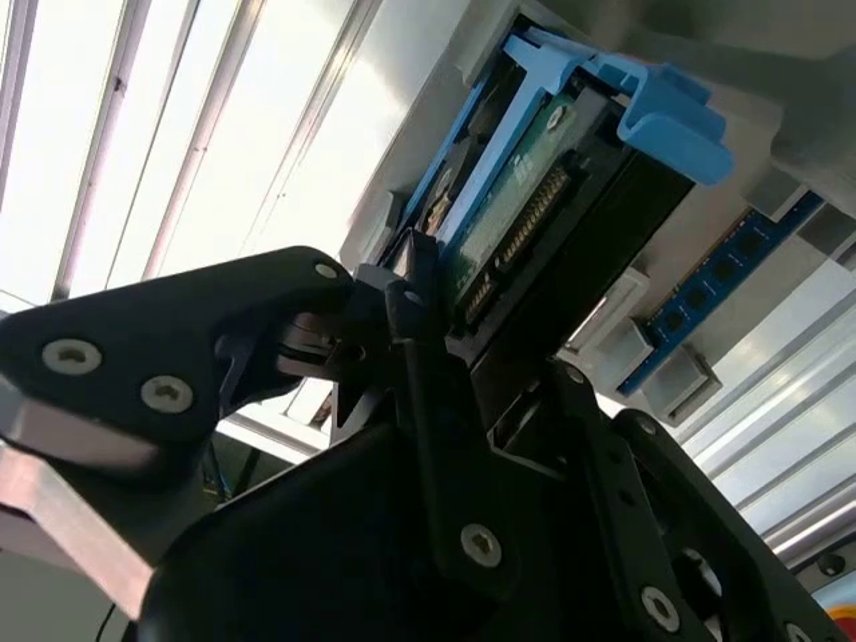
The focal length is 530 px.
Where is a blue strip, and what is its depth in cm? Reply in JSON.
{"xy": [756, 234], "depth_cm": 23.7}
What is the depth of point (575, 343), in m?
0.274
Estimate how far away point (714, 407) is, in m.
0.318
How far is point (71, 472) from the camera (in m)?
0.063
